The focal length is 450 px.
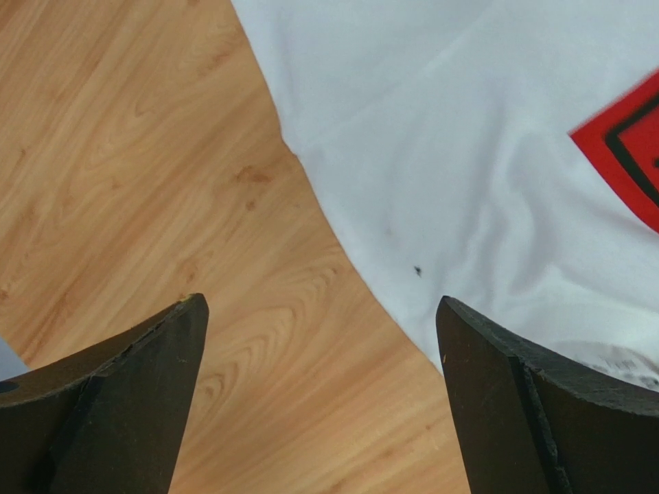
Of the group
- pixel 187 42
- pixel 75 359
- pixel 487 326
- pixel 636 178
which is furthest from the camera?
pixel 187 42

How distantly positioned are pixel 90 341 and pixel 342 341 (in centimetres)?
21.9

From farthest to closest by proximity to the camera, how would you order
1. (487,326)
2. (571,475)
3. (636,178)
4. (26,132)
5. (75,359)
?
1. (26,132)
2. (636,178)
3. (487,326)
4. (75,359)
5. (571,475)

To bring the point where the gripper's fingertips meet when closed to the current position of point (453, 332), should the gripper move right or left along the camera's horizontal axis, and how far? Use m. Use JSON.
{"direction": "right", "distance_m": 0.038}

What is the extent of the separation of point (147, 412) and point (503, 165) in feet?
0.770

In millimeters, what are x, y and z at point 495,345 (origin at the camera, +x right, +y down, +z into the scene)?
(37, 22, 99)

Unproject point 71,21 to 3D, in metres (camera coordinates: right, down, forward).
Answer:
(-0.184, -0.160, 0.313)

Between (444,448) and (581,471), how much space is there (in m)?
0.273

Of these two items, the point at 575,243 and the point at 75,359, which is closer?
the point at 75,359

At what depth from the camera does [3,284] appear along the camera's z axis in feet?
1.255

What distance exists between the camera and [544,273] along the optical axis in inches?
10.66

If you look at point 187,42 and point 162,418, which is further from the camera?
point 187,42

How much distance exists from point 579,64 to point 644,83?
3.4cm

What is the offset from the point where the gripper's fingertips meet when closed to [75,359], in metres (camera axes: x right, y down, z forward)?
(-0.049, 0.002, -0.060)

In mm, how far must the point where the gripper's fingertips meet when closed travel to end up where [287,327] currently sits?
180

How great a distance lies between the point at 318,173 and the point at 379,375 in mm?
146

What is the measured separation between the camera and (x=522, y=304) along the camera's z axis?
278 mm

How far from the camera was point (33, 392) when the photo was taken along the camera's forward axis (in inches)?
2.69

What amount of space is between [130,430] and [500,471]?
7.8 cm

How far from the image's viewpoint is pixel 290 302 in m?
0.318

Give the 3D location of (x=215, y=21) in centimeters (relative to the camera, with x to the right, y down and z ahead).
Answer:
(-7.4, -14.6, 28.7)

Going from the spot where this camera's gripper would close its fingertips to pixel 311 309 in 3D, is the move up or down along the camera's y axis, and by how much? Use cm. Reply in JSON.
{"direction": "down", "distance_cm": 2.3}

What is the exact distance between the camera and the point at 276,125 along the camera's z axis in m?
0.292

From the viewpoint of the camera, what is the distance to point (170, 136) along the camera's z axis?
12.31 inches

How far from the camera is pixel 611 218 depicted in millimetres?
255

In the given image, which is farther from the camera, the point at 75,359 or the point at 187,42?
the point at 187,42

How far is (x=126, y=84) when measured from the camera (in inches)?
12.29
